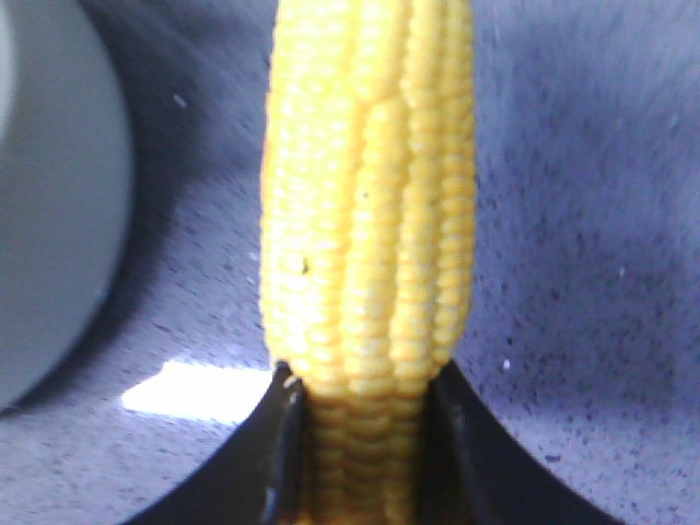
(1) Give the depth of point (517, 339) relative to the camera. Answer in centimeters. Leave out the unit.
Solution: 23.2
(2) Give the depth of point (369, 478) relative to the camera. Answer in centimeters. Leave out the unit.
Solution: 9.6
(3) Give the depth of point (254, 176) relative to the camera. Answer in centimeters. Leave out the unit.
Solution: 26.0
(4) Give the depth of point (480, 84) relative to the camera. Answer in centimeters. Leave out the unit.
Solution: 24.2
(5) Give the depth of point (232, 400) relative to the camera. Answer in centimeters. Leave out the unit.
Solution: 25.2
